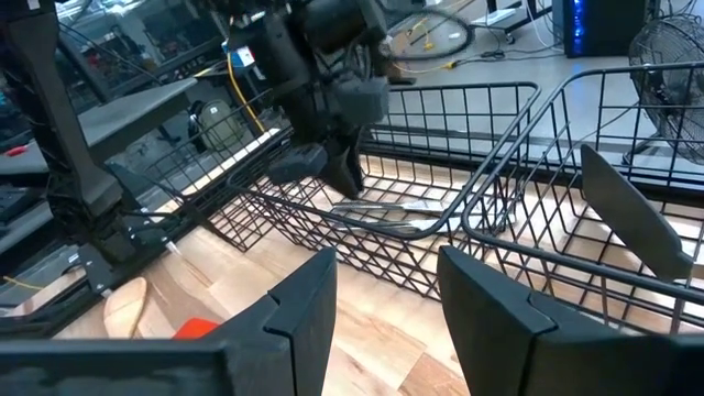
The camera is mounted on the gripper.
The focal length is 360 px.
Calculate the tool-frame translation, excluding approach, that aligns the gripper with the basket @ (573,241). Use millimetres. 191 millimetres to the right, then 99 millimetres down
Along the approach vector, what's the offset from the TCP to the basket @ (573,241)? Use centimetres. 20.1 centimetres
